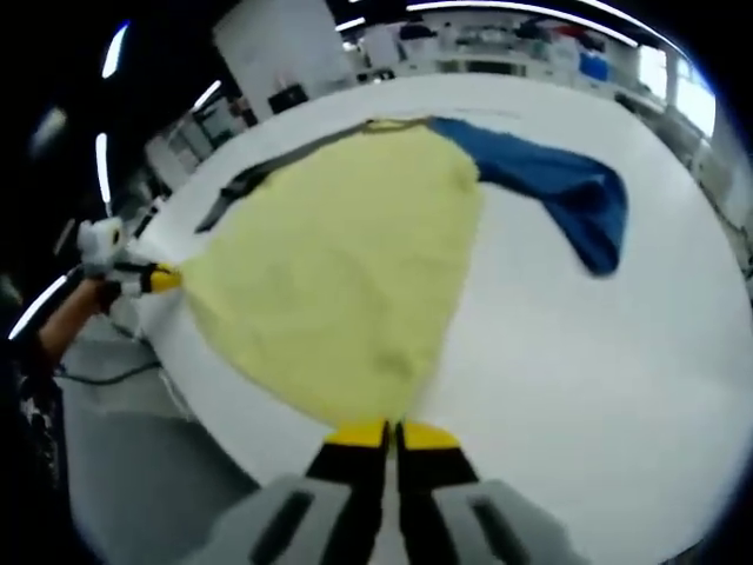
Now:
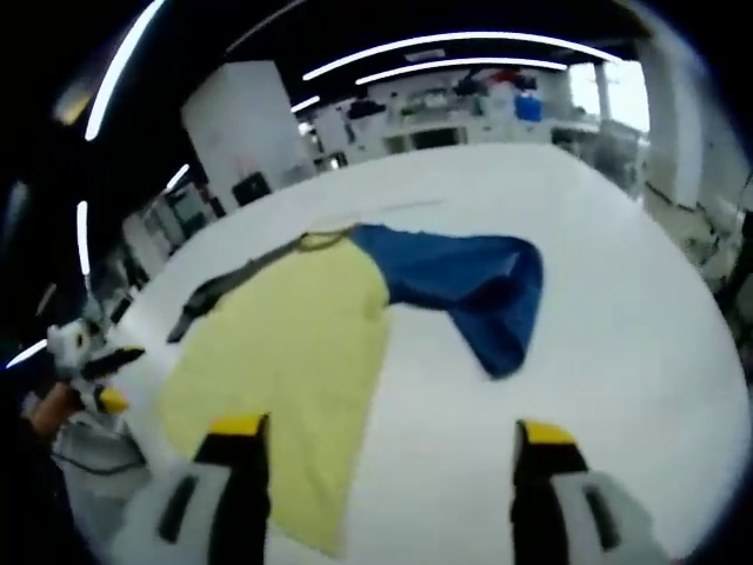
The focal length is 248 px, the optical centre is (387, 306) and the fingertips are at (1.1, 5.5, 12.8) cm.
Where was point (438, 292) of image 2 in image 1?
[530, 182]
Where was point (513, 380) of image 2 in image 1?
[612, 279]
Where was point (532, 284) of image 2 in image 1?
[616, 203]
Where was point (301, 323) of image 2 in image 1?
[377, 189]
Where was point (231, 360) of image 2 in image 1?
[282, 230]
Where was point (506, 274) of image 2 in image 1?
[599, 182]
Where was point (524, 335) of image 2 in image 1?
[617, 243]
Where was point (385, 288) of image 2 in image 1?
[474, 167]
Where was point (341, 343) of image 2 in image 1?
[429, 208]
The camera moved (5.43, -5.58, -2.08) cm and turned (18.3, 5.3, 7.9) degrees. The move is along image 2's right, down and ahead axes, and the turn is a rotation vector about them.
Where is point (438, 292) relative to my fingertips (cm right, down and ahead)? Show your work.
Match in image 1: (530, 182)
Lens distortion: too large to triangulate
Depth ~ 24.7 cm
Right of the camera = (x - centre x) * depth / focal length = (438 - 387) * 24.7 / 248 = 5.1 cm
Down from the camera = (y - centre y) * depth / focal length = (292 - 306) * 24.7 / 248 = -1.4 cm
From the fingertips = (right, down, depth) - fingertips = (5.1, -1.4, 24.7) - (1.1, 5.5, 12.8) = (4.0, -6.9, 11.9) cm
Between the fingers? no
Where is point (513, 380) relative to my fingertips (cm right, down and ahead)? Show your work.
Match in image 1: (612, 279)
Lens distortion: too large to triangulate
Depth ~ 16.5 cm
Right of the camera ~ 9.6 cm
Down from the camera ~ 5.7 cm
From the fingertips = (right, down, depth) - fingertips = (9.6, 5.7, 16.5) - (1.1, 5.5, 12.8) = (8.5, 0.2, 3.7) cm
Between the fingers? no
